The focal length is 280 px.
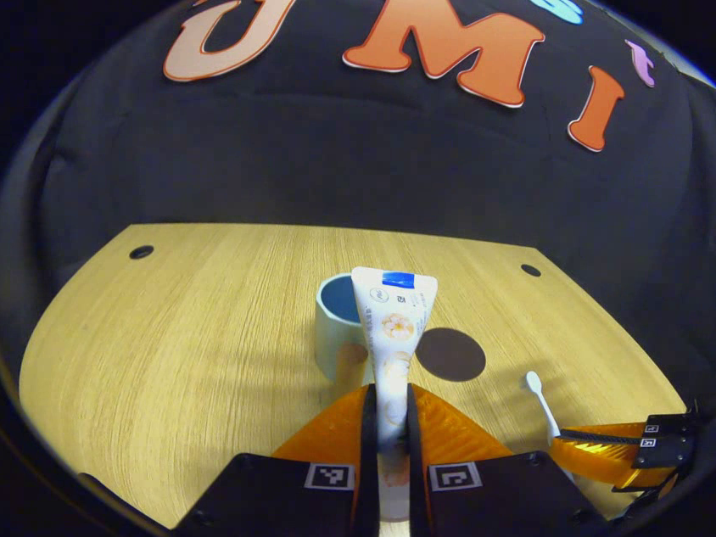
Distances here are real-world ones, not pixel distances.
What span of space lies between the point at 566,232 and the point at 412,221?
0.41 metres

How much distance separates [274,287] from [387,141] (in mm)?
351

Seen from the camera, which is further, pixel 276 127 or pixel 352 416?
pixel 276 127

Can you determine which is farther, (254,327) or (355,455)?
(254,327)

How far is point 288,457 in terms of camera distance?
7.4 cm

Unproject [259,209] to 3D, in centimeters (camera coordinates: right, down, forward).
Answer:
(-20.7, -14.0, 52.7)

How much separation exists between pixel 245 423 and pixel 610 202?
32.96 inches

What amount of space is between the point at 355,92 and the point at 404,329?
0.46 m

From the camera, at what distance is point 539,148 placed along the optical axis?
464mm

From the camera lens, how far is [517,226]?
0.61 metres

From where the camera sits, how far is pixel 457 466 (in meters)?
0.06

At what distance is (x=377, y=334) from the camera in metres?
0.13

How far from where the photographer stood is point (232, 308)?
33.0cm

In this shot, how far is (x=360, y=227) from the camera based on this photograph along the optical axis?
0.58 m

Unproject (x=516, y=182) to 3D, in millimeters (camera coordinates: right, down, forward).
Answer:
(360, -234, 526)

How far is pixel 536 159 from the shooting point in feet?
1.59

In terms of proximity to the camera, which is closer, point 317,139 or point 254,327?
point 254,327

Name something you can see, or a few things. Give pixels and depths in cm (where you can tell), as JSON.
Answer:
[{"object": "white printed toothpaste tube", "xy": [393, 336], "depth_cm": 13.3}, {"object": "pale wooden desktop", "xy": [186, 353]}]
